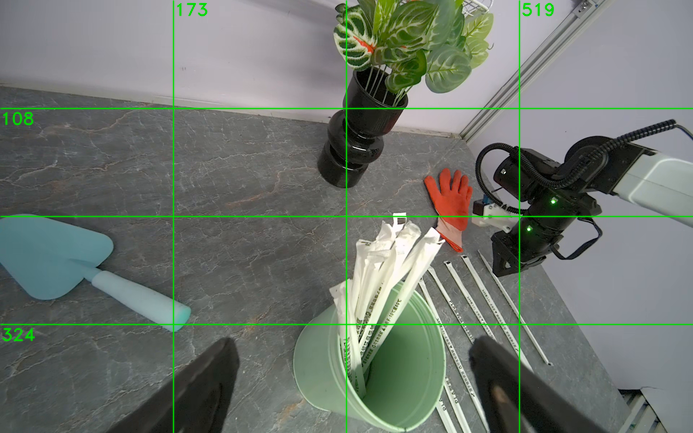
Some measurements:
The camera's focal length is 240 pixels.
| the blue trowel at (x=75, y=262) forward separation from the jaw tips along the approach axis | 0.150 m |
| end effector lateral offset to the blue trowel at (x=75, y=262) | left by 0.296 m |
